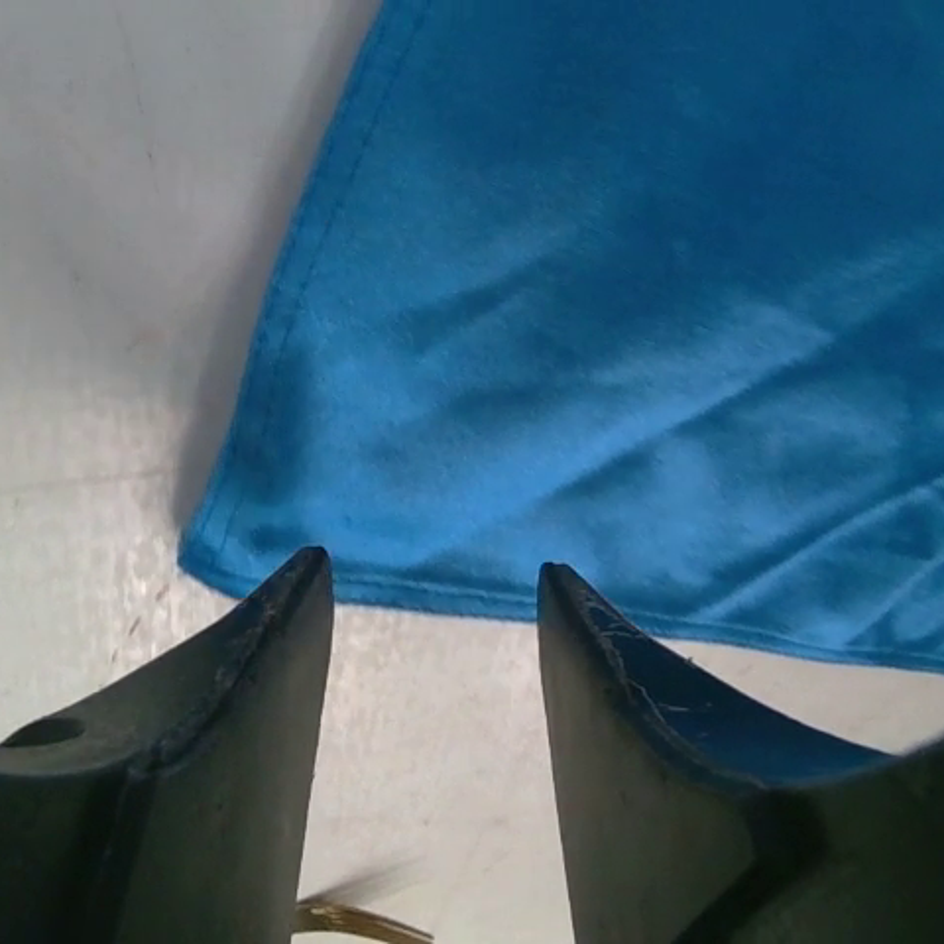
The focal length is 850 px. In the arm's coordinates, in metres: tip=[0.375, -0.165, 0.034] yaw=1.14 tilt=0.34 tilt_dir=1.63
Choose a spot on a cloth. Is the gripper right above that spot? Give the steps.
Cloth: pixel (767, 319)
Spot straight below the gripper: (397, 497)
Error right in the picture ~ 0.076 m
Error up in the picture ~ 0.026 m
Picture right, in the arm's axes = (cos(yaw), sin(yaw)) = (cos(1.14), sin(1.14)) = (0.418, 0.909)
Picture up, in the arm's axes = (-sin(yaw), cos(yaw)) = (-0.909, 0.418)
Move = error right * picture right + error up * picture up = 0.076 * (0.418, 0.909) + 0.026 * (-0.909, 0.418) = (0.008, 0.080) m
Goal = tip + move = (0.375, -0.165) + (0.008, 0.080) = (0.383, -0.085) m
Length of the move = sqrt(0.008**2 + 0.080**2) = 0.080 m
Lined up (within 0.02 m)? 0.080 >= 0.02, so no
